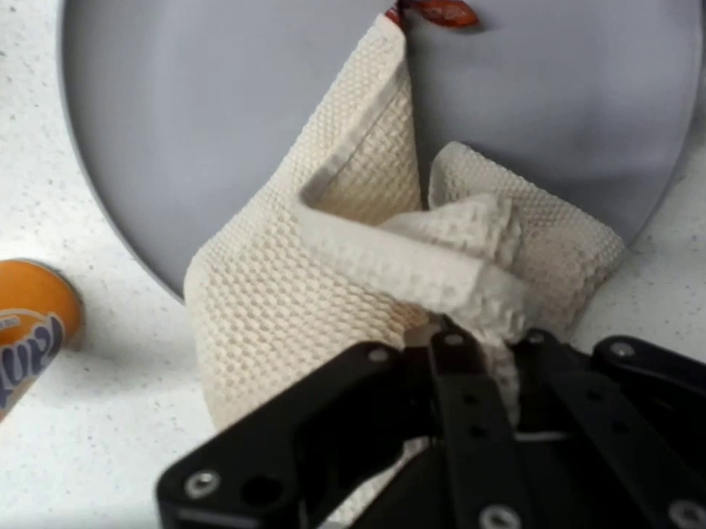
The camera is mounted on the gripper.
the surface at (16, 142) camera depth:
25.5cm.
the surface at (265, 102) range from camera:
23.9cm.
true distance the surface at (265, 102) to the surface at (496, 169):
10.5cm.
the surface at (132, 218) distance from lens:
25.8cm.
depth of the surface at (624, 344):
12.0cm.
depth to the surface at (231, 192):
25.9cm.
